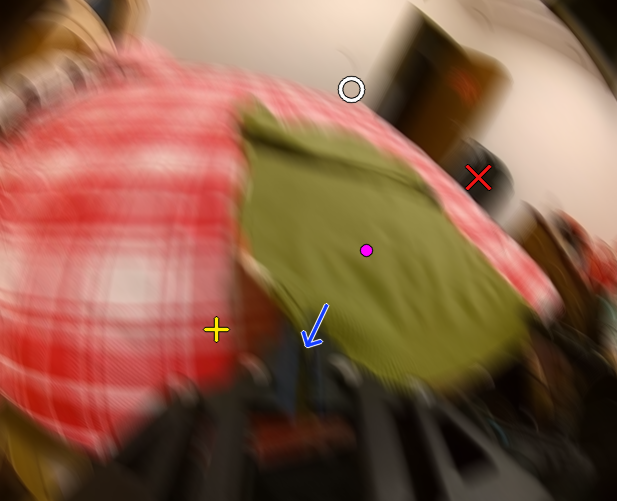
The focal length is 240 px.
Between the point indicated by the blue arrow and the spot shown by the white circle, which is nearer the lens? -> point indicated by the blue arrow
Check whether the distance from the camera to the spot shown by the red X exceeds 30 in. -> yes
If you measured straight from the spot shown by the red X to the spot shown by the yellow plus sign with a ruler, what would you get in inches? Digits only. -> 99.1
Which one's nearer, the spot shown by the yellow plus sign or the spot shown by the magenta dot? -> spot shown by the yellow plus sign
